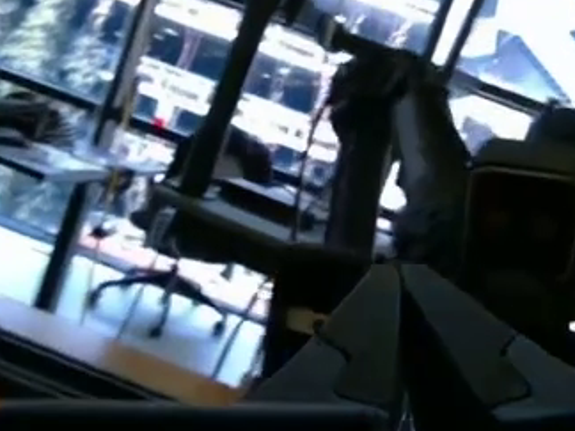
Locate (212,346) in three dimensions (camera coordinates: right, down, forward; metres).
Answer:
(-0.341, 0.609, 2.753)

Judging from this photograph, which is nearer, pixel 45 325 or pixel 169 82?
pixel 45 325

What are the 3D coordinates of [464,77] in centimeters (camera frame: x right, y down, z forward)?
(97.2, -76.0, 304.9)

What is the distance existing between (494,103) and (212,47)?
1.60 metres

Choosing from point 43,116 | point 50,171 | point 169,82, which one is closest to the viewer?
point 50,171

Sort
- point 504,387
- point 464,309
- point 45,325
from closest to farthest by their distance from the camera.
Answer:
point 504,387 → point 464,309 → point 45,325

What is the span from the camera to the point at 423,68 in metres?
0.48

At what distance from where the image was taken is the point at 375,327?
0.251 ft

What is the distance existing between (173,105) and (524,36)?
197.8 centimetres

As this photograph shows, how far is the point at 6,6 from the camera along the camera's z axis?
3.28m

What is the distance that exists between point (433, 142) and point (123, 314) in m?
2.52

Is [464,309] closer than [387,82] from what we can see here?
Yes

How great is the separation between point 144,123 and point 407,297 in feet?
11.08

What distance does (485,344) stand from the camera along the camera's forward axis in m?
0.07

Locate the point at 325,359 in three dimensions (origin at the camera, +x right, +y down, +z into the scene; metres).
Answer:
(0.005, 0.017, 0.069)

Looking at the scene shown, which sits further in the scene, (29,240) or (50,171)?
(29,240)

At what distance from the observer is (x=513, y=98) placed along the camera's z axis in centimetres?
301.8

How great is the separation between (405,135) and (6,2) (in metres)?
3.45

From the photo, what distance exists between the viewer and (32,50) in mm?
3302

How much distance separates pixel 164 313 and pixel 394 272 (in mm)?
2917

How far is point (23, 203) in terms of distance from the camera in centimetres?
322.3

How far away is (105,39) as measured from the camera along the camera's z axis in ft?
10.68

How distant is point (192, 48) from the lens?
3238 millimetres
